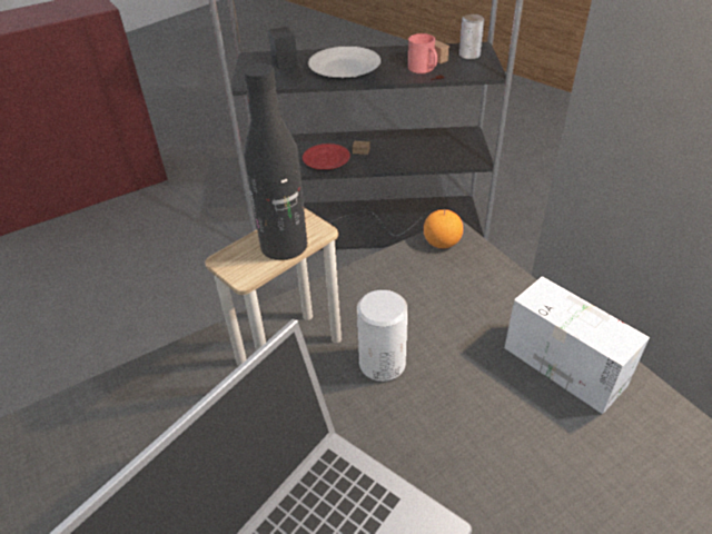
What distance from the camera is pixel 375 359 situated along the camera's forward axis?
82.5 cm

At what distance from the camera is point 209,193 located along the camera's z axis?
2.58 meters

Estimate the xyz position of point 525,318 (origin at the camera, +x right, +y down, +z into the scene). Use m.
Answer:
(0.231, 0.070, 0.829)

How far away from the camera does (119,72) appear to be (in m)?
2.29

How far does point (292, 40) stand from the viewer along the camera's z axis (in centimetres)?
190.1

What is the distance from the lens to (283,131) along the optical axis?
2.135 feet

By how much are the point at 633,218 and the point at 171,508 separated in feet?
3.01

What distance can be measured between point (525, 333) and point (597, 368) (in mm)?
108

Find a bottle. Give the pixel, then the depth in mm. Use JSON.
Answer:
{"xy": [273, 170], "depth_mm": 660}

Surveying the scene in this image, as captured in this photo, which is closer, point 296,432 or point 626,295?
point 296,432

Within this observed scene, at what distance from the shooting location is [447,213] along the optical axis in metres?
1.04

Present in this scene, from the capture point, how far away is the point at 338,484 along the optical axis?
73.2 centimetres

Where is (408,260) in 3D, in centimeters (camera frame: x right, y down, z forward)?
(9.1, -1.0, 104.5)

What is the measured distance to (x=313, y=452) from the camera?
2.497 ft

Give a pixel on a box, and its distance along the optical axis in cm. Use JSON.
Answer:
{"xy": [574, 343], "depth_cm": 78.2}

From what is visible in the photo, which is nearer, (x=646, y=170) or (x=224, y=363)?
(x=224, y=363)

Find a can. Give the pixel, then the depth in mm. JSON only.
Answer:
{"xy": [382, 335], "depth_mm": 789}

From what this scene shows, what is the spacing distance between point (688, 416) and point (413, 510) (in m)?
0.39

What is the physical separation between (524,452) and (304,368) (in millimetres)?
303

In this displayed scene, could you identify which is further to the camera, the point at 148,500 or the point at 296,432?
the point at 296,432
